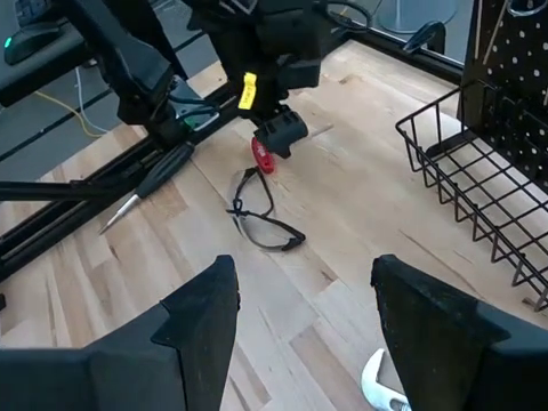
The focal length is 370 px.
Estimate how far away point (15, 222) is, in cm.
63.2
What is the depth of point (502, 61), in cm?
34.1
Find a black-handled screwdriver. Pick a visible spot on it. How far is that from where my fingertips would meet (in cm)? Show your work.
Where the fingertips would meet: at (308, 269), depth ≈ 10.9 cm
Black-handled screwdriver: at (172, 161), depth ≈ 57.6 cm
Ahead = object depth - fingertip depth = 57.6 - 10.9 = 46.7 cm
Right of the fingertips ≈ -16.6 cm
Down from the fingertips ≈ -8.9 cm
Distance = √(ahead² + right² + down²) = √(46.7² + (-16.6)² + (-8.9)²) = 50.4 cm
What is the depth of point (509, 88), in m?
0.351
